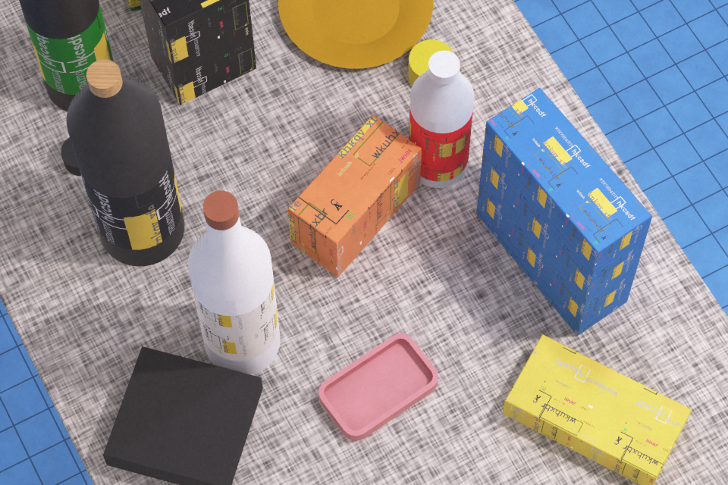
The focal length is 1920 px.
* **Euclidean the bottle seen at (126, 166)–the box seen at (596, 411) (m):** 0.51
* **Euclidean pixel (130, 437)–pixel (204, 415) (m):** 0.07
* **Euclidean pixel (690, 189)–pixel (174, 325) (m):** 1.09
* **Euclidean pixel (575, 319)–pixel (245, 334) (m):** 0.33
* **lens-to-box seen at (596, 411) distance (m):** 1.85
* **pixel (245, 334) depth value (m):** 1.81
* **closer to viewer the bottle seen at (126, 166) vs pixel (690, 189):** bottle seen at (126, 166)
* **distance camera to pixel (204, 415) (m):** 1.86
